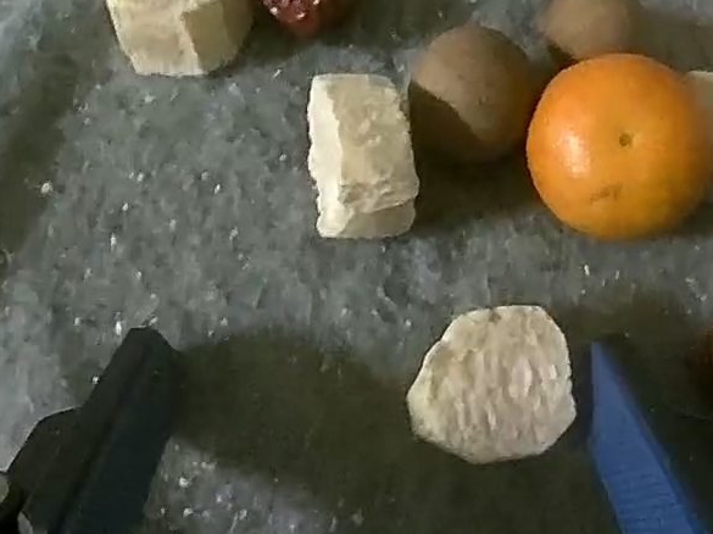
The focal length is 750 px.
To fit around the small tan round fruit at 477,88, the fingers should spread 2.2 cm.
